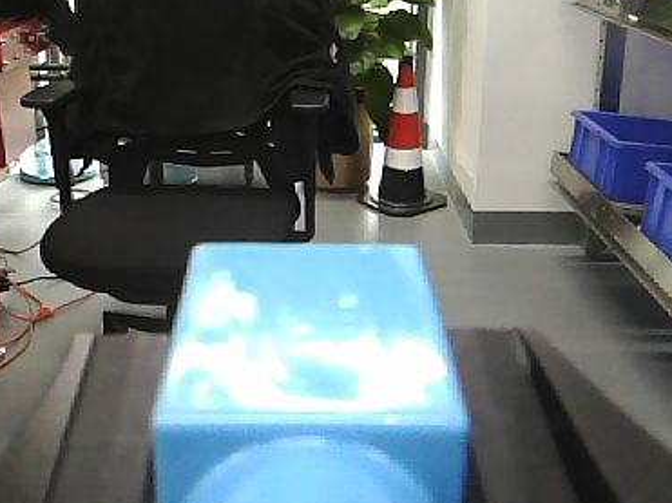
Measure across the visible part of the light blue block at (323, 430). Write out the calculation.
Physical size ≈ 2.8 cm
Endpoints: (154, 430), (468, 430)
Size in the image = 468 - 154 = 314 px
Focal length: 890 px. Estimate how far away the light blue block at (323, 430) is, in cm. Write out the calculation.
Depth = focal length · physical size / size in the image = 890 · 2.8 / 314 = 7.9 cm
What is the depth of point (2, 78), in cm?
224.3
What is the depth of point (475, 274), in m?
2.618
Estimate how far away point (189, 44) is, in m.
2.025
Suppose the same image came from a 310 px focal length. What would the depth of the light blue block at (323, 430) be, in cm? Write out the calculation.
Depth = focal length · physical size / size in the image = 310 · 2.8 / 314 = 2.8 cm
